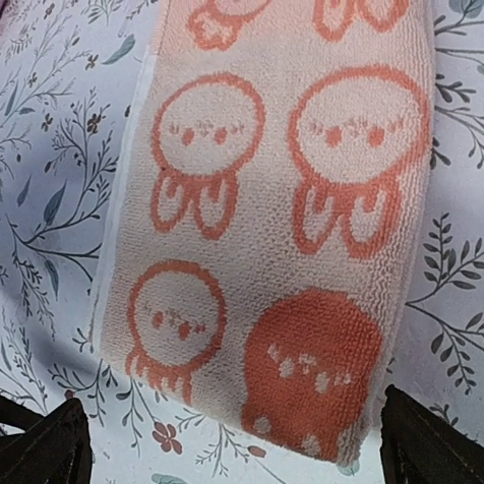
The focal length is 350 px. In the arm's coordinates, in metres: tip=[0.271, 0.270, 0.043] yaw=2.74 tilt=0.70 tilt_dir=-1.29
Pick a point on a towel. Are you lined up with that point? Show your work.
Towel: at (264, 219)
Going straight down, the gripper lands at: (256, 402)
Gap right in the picture ≈ 0.001 m
Gap up in the picture ≈ 0.062 m
Picture right, in the arm's axes = (cos(yaw), sin(yaw)) = (cos(2.74), sin(2.74)) = (-0.920, 0.391)
Picture up, in the arm's axes = (-sin(yaw), cos(yaw)) = (-0.391, -0.920)
Move = gap right * picture right + gap up * picture up = 0.001 * (-0.920, 0.391) + 0.062 * (-0.391, -0.920) = (-0.025, -0.057) m
Target = tip + move = (0.271, 0.270) + (-0.025, -0.057) = (0.246, 0.213) m
Length of the move = sqrt((-0.025)^2 + (-0.057)^2) = 0.062 m
Lined up (within 0.02 m)? 0.062 >= 0.02, so no
